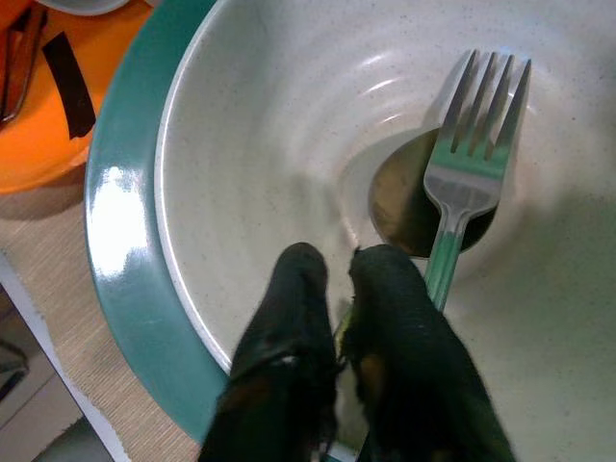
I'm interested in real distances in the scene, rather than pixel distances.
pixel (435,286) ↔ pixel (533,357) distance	3.3 centimetres
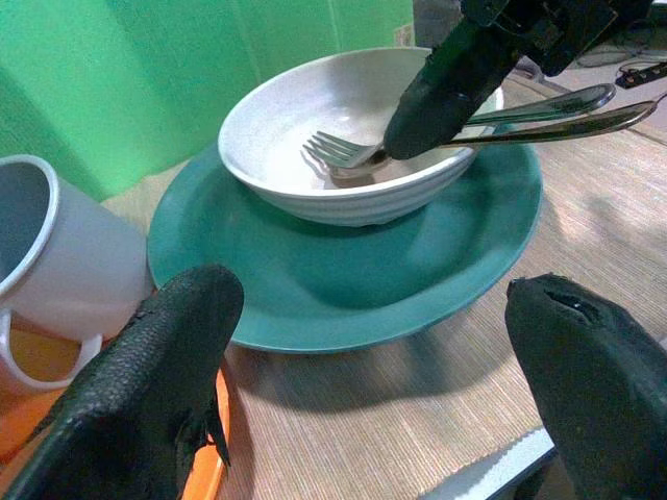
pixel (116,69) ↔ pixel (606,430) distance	35.7 centimetres
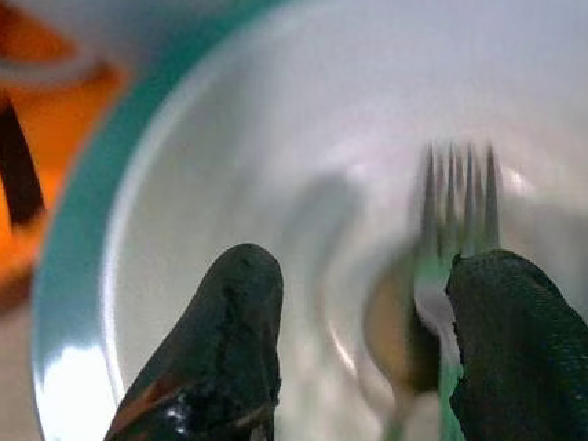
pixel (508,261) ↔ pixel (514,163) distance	8.0 centimetres
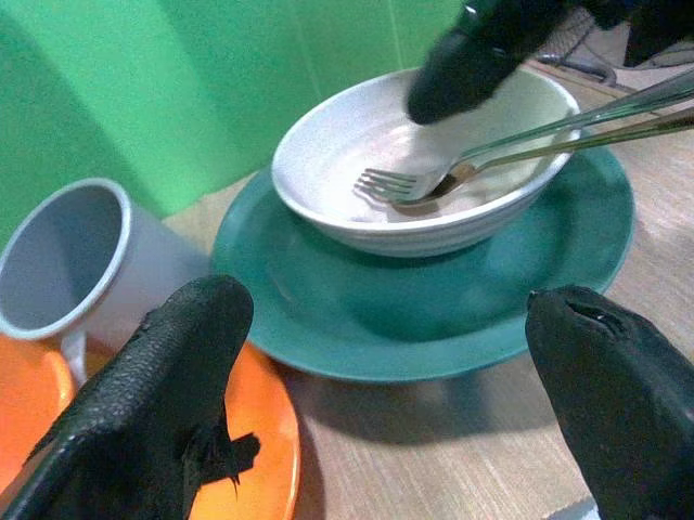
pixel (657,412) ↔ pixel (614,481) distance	1.8 centimetres
